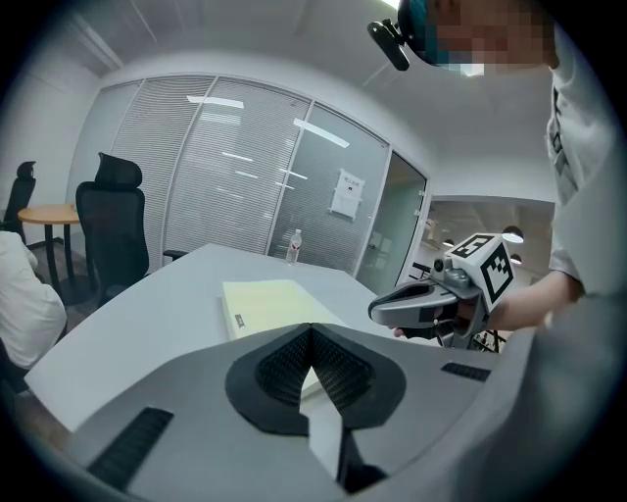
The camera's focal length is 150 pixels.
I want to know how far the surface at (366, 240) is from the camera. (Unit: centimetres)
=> ~172.7 centimetres
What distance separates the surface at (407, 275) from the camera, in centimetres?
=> ~202.5 centimetres
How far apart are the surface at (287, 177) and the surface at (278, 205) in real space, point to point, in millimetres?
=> ~282 millimetres
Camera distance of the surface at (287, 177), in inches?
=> ~51.9 inches
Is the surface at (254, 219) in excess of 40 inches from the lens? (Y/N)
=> Y
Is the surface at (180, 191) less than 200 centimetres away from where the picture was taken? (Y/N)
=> Y
